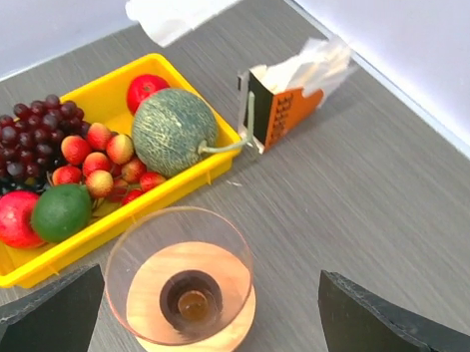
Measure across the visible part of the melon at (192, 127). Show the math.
Real size: about 9.4 cm
Opposite edges: (192, 93), (192, 165)
Size in the image = 165 - 93 = 72 px
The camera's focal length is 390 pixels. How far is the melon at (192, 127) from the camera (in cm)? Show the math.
Distance from the camera = focal length * real size / size in the image = 390 * 9.4 / 72 = 50.9 cm
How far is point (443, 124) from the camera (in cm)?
63.4
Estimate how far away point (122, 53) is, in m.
0.735
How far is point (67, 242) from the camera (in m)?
0.482
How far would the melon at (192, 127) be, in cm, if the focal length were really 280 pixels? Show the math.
Distance from the camera = focal length * real size / size in the image = 280 * 9.4 / 72 = 36.6 cm
